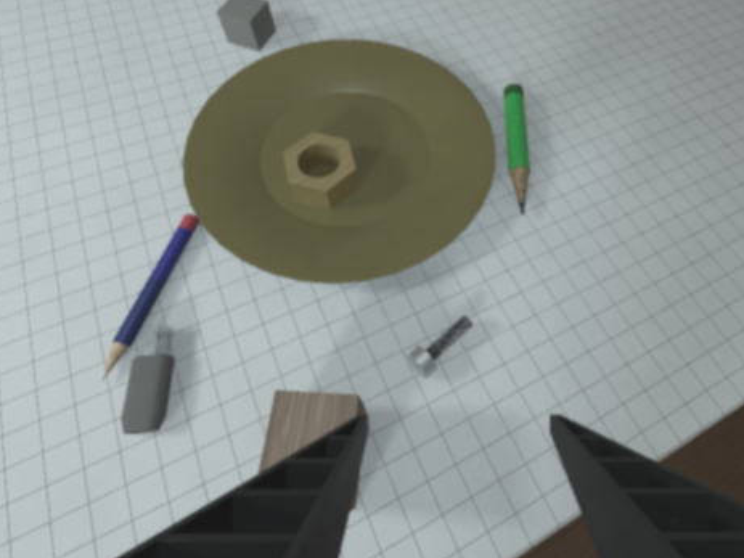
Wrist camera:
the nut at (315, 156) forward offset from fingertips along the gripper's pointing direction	141 mm
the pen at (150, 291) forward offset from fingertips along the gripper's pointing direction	96 mm
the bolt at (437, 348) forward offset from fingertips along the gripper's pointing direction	88 mm
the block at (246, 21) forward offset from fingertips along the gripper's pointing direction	182 mm
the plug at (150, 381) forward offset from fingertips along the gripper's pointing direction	70 mm
